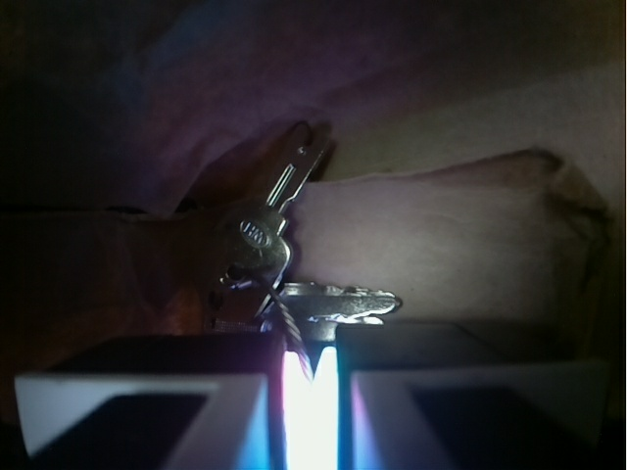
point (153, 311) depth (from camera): 7.9 cm
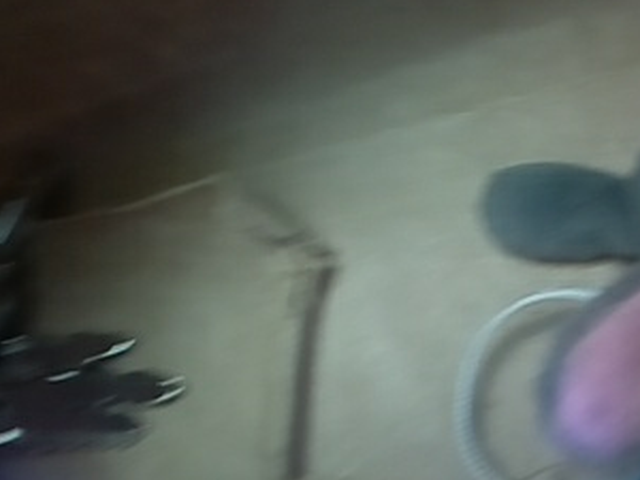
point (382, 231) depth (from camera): 11.9 cm
